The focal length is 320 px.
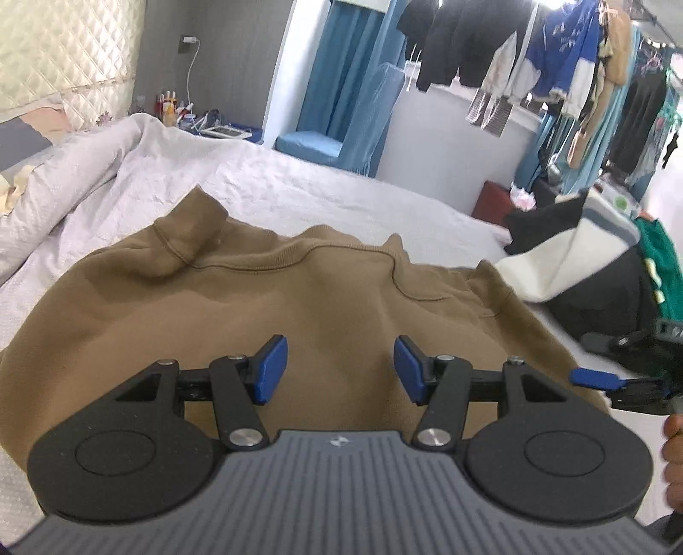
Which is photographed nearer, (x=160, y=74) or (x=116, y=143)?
(x=116, y=143)

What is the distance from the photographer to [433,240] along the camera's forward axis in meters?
0.65

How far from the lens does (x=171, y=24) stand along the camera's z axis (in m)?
0.92

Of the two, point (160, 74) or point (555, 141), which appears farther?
point (555, 141)

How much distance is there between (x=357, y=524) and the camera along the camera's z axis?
0.04 meters

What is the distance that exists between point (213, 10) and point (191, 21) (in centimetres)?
11.4

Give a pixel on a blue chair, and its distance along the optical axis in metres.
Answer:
(312, 145), 1.605 metres

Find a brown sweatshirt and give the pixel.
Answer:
(265, 308)

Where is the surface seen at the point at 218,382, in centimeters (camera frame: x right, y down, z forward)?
(-3.5, 3.3, 8.0)

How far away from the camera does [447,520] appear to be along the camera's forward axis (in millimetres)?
39

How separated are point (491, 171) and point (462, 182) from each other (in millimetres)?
261

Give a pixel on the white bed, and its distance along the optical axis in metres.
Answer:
(299, 188), 0.694 metres

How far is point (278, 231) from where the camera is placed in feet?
1.71

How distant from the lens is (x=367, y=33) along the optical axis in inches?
69.52

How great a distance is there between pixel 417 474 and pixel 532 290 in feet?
1.83

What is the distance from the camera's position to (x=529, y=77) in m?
1.25

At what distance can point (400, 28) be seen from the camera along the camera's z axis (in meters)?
1.49

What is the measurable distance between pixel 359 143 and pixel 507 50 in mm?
974

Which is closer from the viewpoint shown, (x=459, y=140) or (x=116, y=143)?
(x=116, y=143)

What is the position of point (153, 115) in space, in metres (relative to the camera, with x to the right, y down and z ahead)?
(-0.840, -0.652, 1.092)
